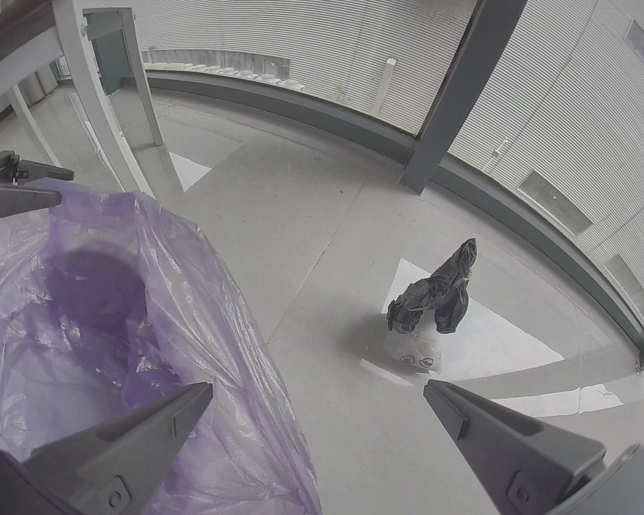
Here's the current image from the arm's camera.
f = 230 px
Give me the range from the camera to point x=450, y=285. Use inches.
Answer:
10.3 in
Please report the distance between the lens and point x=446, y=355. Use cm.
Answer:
36.4 cm
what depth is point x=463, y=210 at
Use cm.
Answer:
56.3 cm
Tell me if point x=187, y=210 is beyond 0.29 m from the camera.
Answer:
yes
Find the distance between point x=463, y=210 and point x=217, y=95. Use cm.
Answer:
88.8 cm
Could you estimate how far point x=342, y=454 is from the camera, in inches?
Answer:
10.6 in
